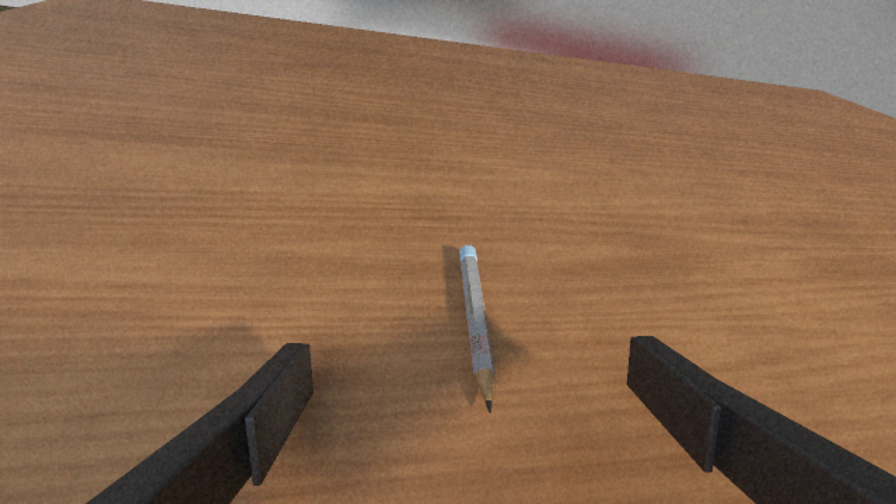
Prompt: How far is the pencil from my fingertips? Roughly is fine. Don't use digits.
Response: three centimetres

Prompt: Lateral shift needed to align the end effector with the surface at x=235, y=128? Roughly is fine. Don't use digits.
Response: left sixteen centimetres

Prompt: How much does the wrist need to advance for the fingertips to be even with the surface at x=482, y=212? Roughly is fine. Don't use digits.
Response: thirteen centimetres

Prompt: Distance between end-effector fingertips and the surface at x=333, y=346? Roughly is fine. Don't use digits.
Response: six centimetres

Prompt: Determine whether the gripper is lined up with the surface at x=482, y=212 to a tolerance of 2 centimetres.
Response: no

